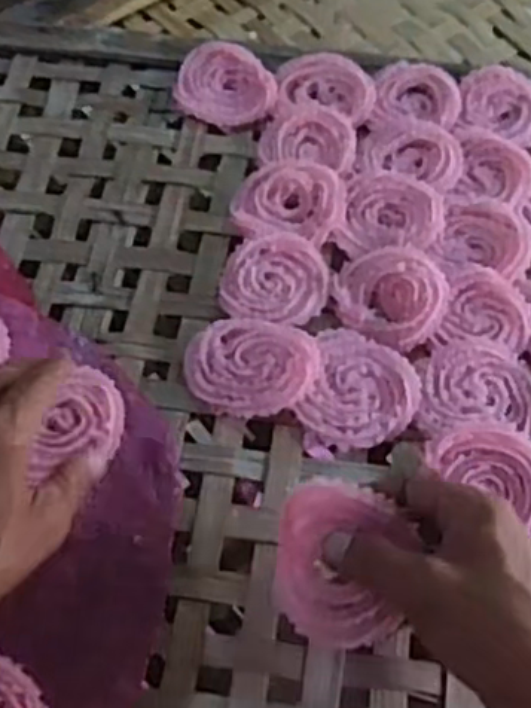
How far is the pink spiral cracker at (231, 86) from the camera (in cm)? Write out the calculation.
Edge pixels: (173, 87), (277, 86)
True span ~ 8.1 cm
Apparent span = sqrt((277 - 173)**2 + (87 - 86)**2) = 104 px
Focal length ~ 920 px
Depth = focal length * true span / apparent span = 920 * 8.1 / 104 = 71.7 cm
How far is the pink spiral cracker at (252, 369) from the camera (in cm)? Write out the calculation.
Edge pixels: (183, 369), (321, 369)
True span ~ 8.4 cm
Apparent span = 321 - 183 = 138 px
Depth = focal length * true span / apparent span = 920 * 8.4 / 138 = 56.0 cm
